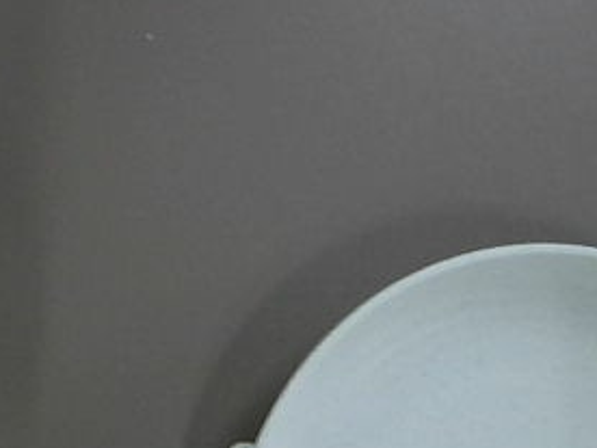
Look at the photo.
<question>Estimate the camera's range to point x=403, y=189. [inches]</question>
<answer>It's 13.3 in away.</answer>
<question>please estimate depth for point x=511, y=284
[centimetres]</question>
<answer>Around 31.9 cm.</answer>
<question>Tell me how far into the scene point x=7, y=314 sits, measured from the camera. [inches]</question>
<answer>I'd estimate 12.0 in.</answer>
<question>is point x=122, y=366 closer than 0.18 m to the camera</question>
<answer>No</answer>
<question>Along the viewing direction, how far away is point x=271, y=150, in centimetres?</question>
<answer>It's about 33.1 cm away.</answer>
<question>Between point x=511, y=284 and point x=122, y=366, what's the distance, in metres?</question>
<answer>Around 0.122 m.</answer>
